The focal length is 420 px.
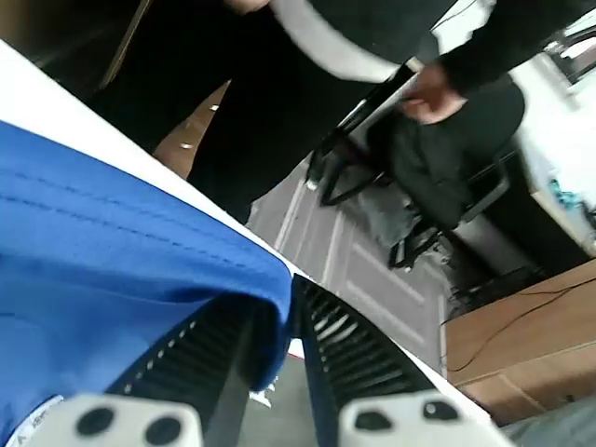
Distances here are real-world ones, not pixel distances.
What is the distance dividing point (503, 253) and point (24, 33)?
2.24 metres

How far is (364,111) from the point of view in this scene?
199.7 centimetres

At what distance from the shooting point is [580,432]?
1.35 metres

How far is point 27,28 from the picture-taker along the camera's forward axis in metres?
1.34

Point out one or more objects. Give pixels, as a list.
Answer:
- blue shirt (121,270)

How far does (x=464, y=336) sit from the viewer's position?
1.85m

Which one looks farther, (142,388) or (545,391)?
(545,391)

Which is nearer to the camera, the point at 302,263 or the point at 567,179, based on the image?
the point at 302,263

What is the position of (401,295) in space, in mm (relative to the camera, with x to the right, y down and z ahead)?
(424, 324, 1894)

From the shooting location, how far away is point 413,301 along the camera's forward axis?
1933 mm

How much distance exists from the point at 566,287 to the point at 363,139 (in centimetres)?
107.9

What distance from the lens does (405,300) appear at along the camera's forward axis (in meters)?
1.89

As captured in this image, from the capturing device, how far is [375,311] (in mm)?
1708

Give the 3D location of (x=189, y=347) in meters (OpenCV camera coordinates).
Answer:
(-0.027, 0.029, 0.097)

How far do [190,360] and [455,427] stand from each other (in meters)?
0.06

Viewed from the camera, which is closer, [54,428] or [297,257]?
[54,428]

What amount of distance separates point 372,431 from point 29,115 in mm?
423

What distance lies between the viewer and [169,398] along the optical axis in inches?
3.22
